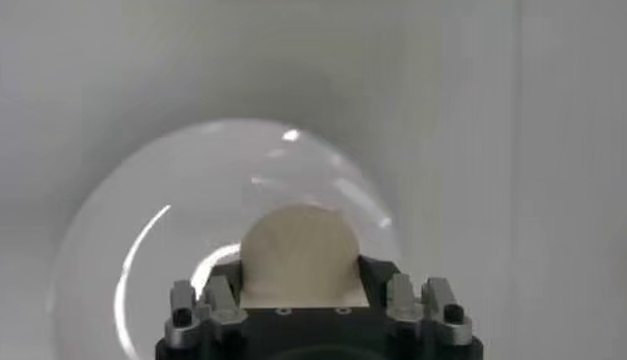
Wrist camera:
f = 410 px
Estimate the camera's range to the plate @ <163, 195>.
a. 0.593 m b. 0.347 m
b
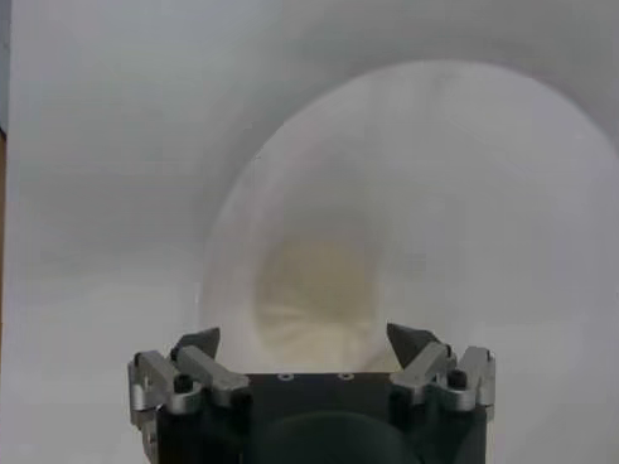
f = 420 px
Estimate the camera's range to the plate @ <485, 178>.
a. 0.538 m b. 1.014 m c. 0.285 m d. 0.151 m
c
